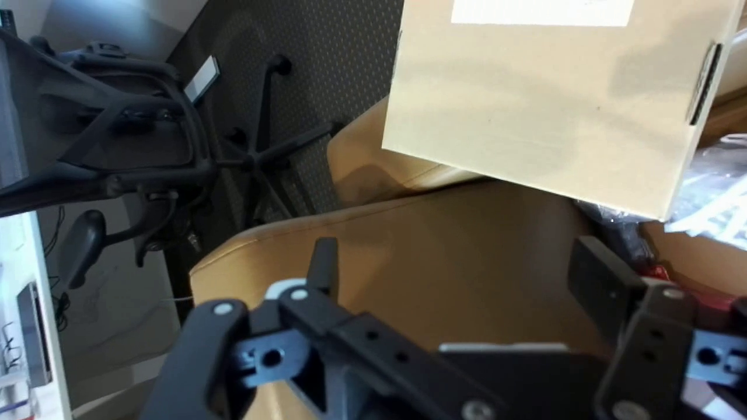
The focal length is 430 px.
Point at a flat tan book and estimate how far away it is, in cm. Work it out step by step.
Location: (542, 110)
Edge pixels: (399, 33), (708, 112)
Span in the image = sqrt((708 - 399)^2 + (112 - 33)^2) = 319 px
Real span ≈ 23.0 cm
Depth = focal length * real span / span in the image = 430 * 23.0 / 319 = 31.0 cm
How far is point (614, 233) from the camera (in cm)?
50.9
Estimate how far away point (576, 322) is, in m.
0.429
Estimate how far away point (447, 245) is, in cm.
39.1
